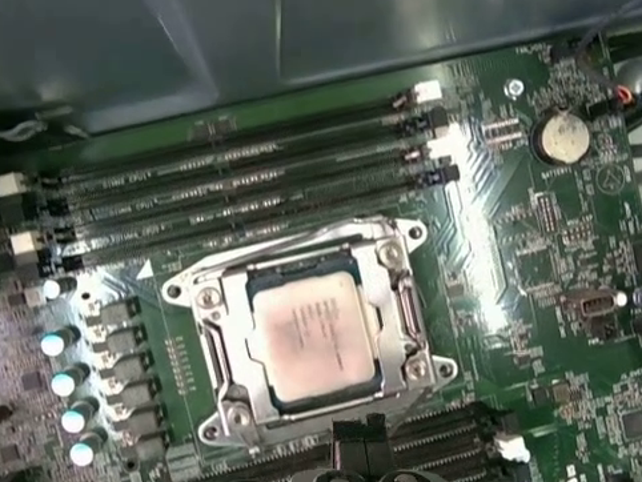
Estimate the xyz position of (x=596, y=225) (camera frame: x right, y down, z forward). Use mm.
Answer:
(112, -6, 212)

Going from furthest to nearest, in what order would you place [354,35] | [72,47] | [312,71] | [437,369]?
[437,369] → [312,71] → [354,35] → [72,47]

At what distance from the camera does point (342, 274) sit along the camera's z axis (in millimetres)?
196

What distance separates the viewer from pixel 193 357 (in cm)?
20.1

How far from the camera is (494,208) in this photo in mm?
208

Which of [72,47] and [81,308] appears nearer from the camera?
[72,47]

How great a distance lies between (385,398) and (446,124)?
106mm

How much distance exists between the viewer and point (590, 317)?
0.210m

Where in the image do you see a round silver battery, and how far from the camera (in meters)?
(560, 137), 0.203 meters

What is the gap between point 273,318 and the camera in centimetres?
19.5

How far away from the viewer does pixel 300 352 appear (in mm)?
196

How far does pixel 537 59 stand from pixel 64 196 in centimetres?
18.8

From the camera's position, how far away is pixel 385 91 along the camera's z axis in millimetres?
201

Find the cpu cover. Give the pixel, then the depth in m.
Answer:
(408,309), 0.201 m

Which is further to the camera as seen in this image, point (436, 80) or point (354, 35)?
point (436, 80)

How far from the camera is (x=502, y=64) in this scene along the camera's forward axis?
20.7cm

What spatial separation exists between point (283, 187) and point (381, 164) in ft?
0.126

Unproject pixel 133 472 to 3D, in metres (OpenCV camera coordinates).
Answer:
(-0.071, 0.087, 0.200)

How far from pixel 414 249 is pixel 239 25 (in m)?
0.111
